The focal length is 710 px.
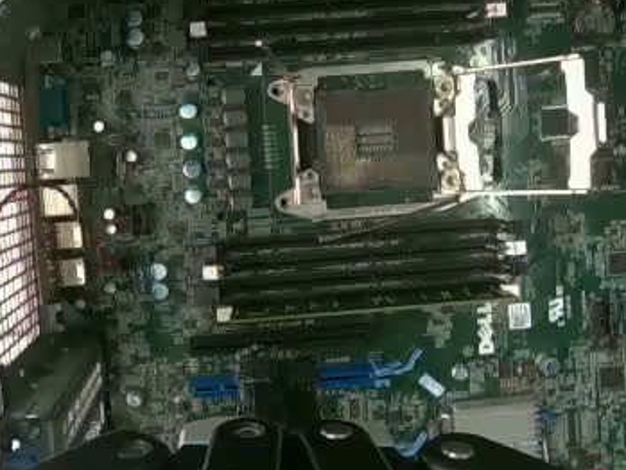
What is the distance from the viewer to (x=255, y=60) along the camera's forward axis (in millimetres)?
343

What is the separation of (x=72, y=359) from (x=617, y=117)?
29.1cm

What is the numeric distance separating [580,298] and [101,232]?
24.4cm

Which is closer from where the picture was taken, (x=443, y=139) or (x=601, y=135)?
(x=601, y=135)

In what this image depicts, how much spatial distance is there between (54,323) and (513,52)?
25.9cm

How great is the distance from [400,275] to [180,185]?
11.9 centimetres

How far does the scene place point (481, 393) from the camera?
37.8cm

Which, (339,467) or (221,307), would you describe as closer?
(339,467)

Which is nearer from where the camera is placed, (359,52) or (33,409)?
(33,409)

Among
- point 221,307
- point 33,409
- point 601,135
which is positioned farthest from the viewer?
point 221,307

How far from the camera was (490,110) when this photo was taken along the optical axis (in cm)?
35.9

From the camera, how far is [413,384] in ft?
1.223

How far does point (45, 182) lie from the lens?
0.310m

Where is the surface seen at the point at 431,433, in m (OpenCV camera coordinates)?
(0.059, 0.100, 0.377)

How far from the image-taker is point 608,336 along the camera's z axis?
1.255ft

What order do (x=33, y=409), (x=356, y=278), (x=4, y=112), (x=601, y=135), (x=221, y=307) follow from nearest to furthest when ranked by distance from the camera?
1. (x=33, y=409)
2. (x=4, y=112)
3. (x=601, y=135)
4. (x=221, y=307)
5. (x=356, y=278)

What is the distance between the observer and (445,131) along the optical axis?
1.164ft

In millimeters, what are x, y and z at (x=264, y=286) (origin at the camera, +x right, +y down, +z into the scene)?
(-24, 25, 352)

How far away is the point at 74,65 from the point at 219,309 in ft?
0.456

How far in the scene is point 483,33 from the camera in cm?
35.4

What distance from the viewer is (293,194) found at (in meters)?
0.352

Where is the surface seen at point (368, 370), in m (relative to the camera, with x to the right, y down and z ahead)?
(0.027, 0.067, 0.366)

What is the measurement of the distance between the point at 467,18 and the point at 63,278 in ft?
0.770
